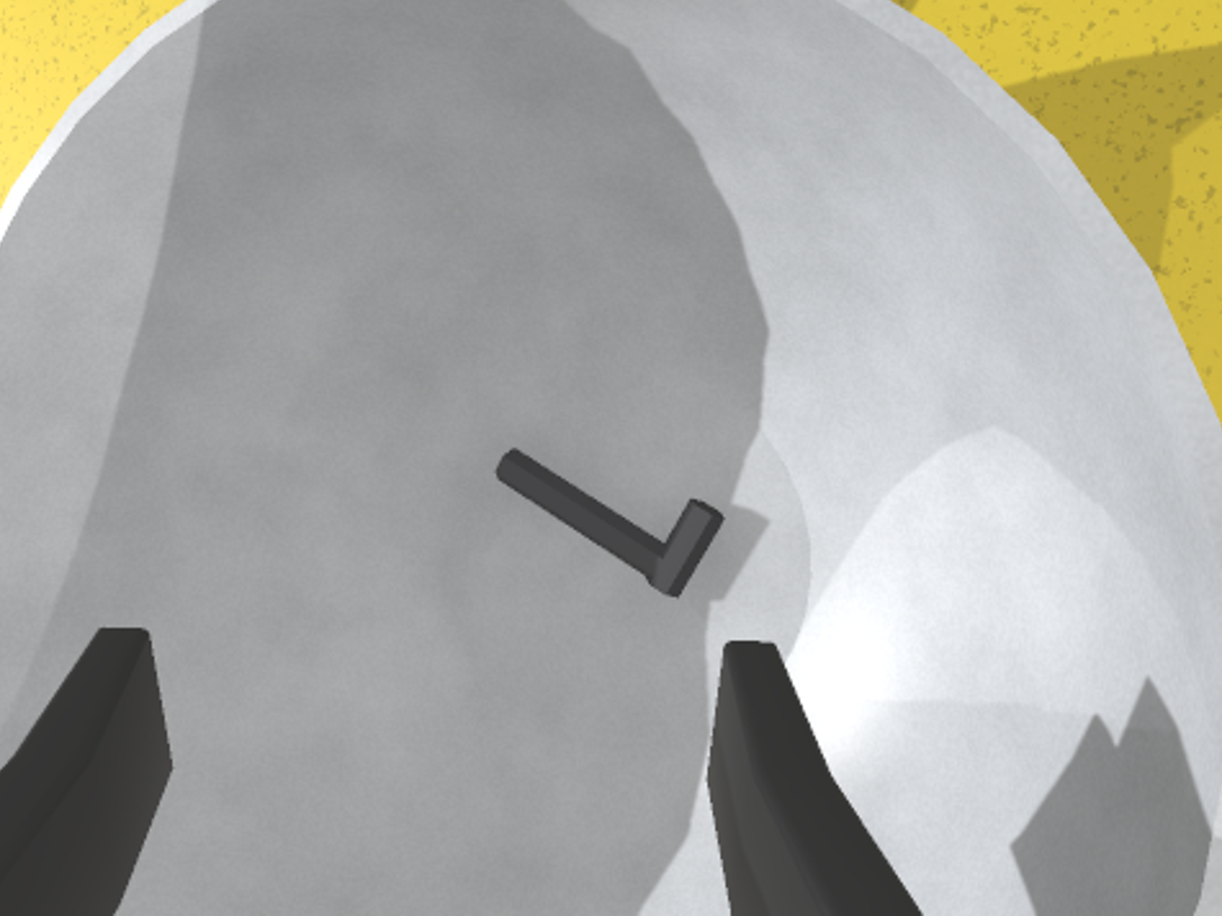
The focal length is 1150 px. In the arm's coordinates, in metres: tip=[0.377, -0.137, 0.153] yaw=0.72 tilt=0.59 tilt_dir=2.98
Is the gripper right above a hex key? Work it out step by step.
Hex key: pixel (613, 528)
Spot straight below the gripper: (650, 591)
Error right in the picture: about -0.006 m
Error up in the picture: about 0.013 m
Picture right, in the arm's axes = (cos(yaw), sin(yaw)) = (cos(0.72), sin(0.72)) = (0.752, 0.659)
Picture up, in the arm's axes = (-sin(yaw), cos(yaw)) = (-0.659, 0.752)
Move = error right * picture right + error up * picture up = -0.006 * (0.752, 0.659) + 0.013 * (-0.659, 0.752) = (-0.013, 0.006) m
Target = tip + move = (0.377, -0.137) + (-0.013, 0.006) = (0.364, -0.131) m
Distance to move = sqrt((-0.013)^2 + 0.006^2) = 0.014 m
Lined up (within 0.02 m)? 0.014 < 0.02, so yes
